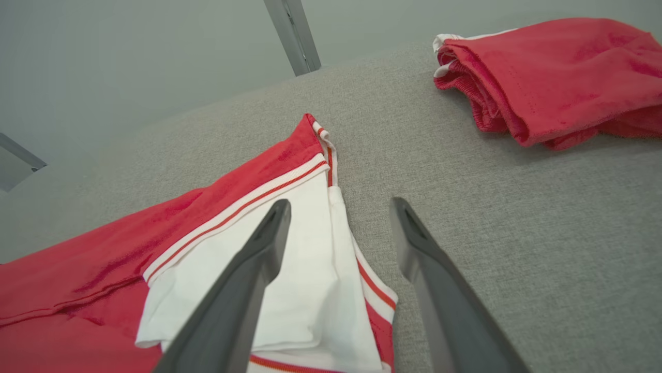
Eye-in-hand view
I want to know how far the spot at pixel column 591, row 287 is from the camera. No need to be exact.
About 12 centimetres.
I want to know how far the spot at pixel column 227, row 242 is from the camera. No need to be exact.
About 18 centimetres.
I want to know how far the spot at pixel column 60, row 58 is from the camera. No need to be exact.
About 60 centimetres.
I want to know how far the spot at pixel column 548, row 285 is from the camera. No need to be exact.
About 13 centimetres.
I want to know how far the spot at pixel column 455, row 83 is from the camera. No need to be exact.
About 21 centimetres.
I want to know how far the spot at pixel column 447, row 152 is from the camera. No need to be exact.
About 20 centimetres.
